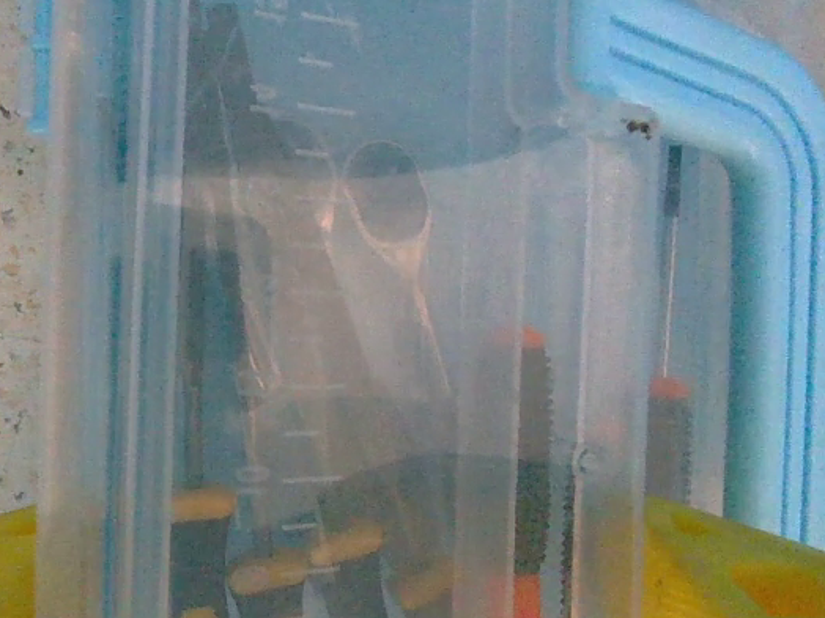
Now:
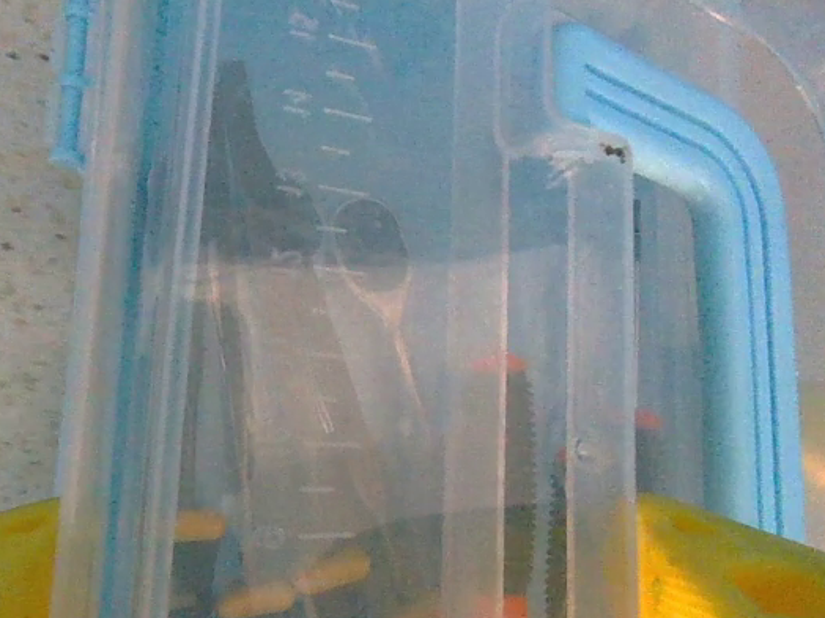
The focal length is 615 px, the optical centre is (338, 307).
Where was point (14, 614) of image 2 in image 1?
on the gripper
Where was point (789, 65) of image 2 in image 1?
out of view
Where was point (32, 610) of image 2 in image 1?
on the gripper
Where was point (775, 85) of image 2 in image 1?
out of view
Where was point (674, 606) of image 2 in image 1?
on the gripper
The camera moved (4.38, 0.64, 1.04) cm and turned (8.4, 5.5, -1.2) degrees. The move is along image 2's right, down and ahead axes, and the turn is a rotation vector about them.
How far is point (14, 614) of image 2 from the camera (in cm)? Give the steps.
In image 1: it moves with the camera, so can't triangulate
Depth ≈ 7.1 cm
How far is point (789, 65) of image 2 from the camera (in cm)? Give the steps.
In image 1: out of view, so can't triangulate
Depth ≈ 32.4 cm
